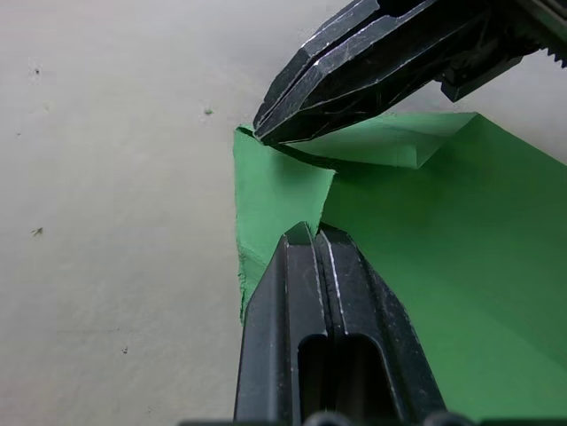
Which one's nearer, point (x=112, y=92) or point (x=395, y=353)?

point (x=395, y=353)

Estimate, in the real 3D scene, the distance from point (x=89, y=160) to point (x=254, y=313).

0.102m

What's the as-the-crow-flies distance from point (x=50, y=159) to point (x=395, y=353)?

0.134m

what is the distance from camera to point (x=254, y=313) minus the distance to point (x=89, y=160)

-0.066m

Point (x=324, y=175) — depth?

0.111m

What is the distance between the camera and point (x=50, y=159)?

0.128m

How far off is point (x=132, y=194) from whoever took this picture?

0.124m

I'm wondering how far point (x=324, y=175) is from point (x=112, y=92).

0.102m

